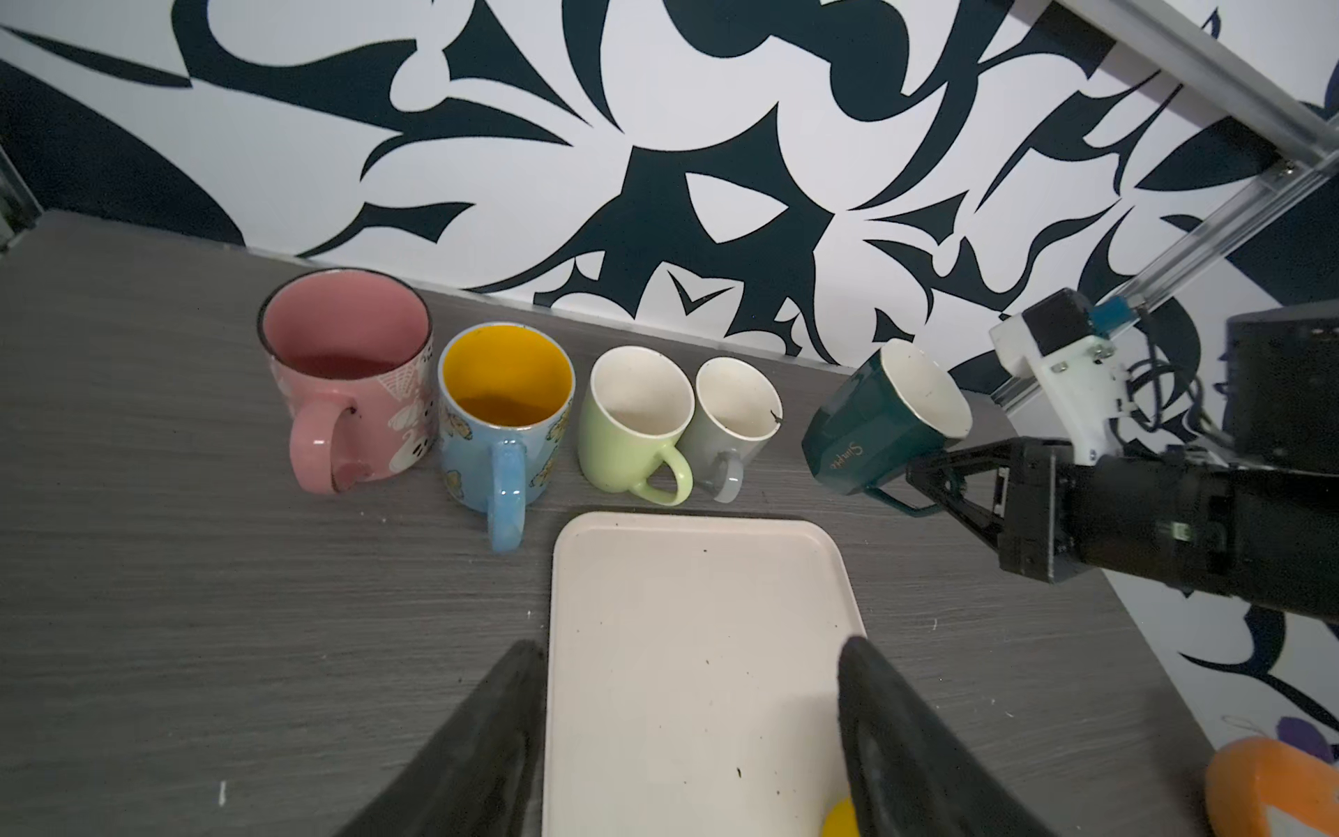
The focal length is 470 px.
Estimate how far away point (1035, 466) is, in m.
0.245
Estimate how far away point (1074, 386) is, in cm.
26.0
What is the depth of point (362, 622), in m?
0.297
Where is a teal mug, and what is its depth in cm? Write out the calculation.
Pixel: (881, 420)
Opposite edges: (863, 493), (919, 350)
Apparent span = √((919 − 863)² + (493 − 350)²) = 154 px
Actual span ≈ 11.6 cm
Distance from the camera = focal length × actual span / apparent span = 470 × 11.6 / 154 = 35.4 cm
